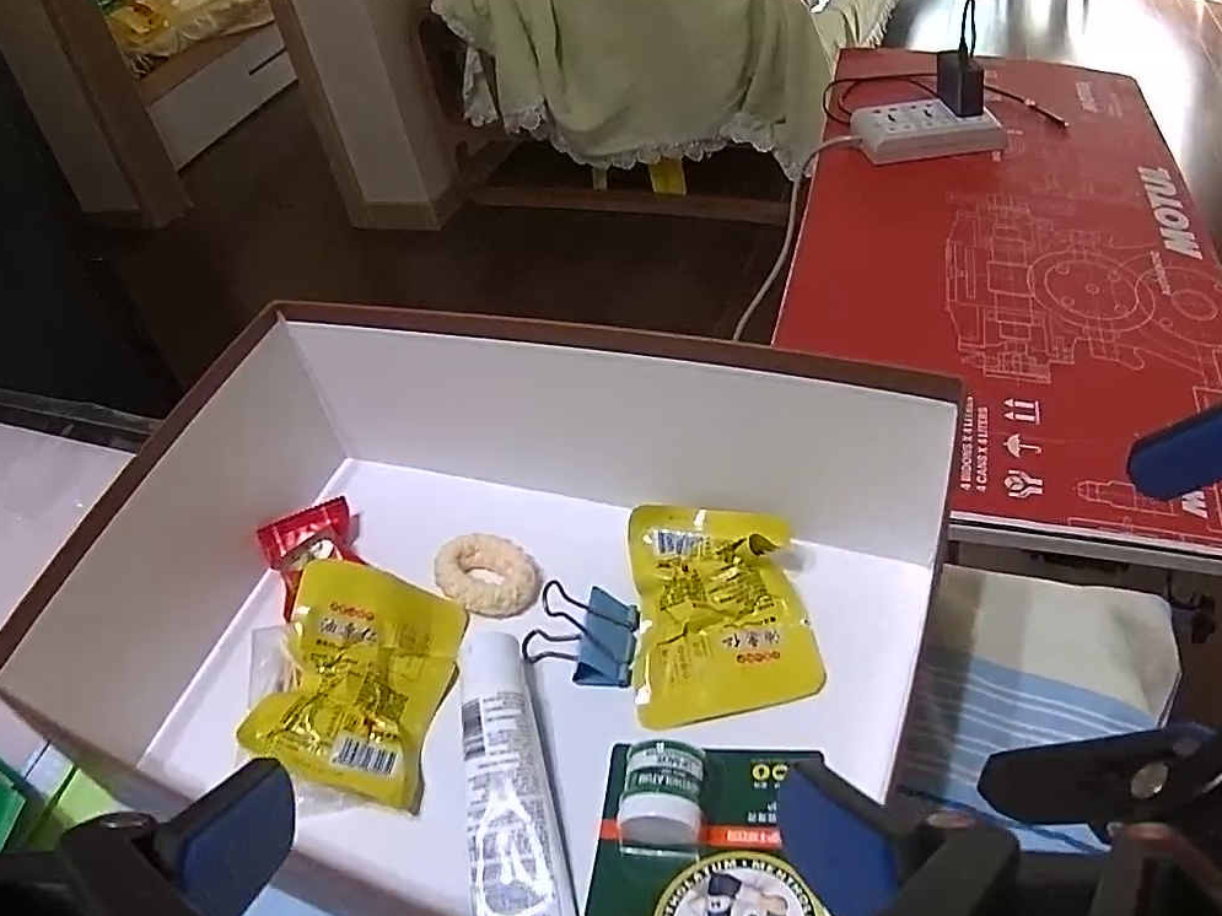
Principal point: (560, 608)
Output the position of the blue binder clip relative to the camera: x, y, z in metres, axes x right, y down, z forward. [0.028, 0.038, 0.410]
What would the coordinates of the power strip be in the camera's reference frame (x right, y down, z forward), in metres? [0.389, -0.419, 0.781]
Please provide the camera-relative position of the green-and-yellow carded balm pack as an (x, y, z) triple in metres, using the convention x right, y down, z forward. [0.067, 0.122, 0.339]
